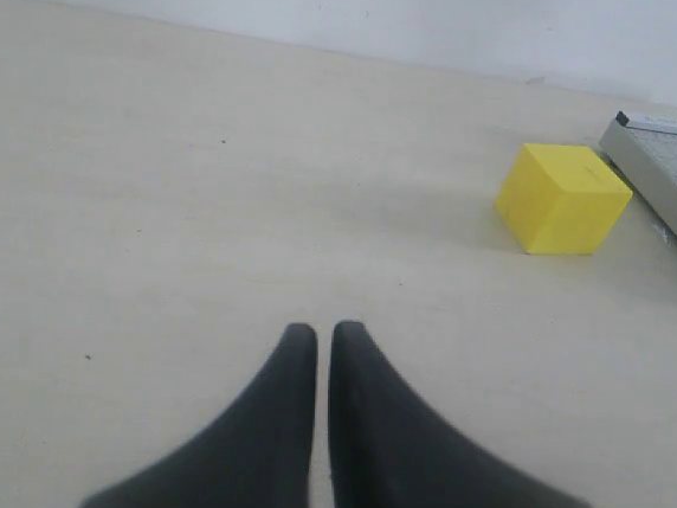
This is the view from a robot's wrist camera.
how far away is point (59,122) from the camera in this shot
(A) 0.63 m (B) 1.27 m (C) 0.90 m (D) 0.44 m
Answer: D
Which object, point (20,391) or point (219,343), has more distance to the camera?
(A) point (219,343) (B) point (20,391)
Answer: A
Tell me whether point (148,456) is closer to the camera than point (269,345).
(A) Yes (B) No
Answer: A
What's the distance to point (6,143) from the camera position?
(A) 3.86 m (B) 0.41 m (C) 1.83 m (D) 0.87 m
Answer: B
For this image, determine the depth of point (186,406).
(A) 0.07 m (B) 0.29 m (C) 0.11 m (D) 0.18 m
Answer: B
How far is point (148,456) away from point (6,143)?
(A) 0.27 m (B) 0.58 m
Answer: A
How far is point (219,343) to point (186,406)?
(A) 0.04 m (B) 0.08 m (C) 0.12 m (D) 0.06 m
Answer: A
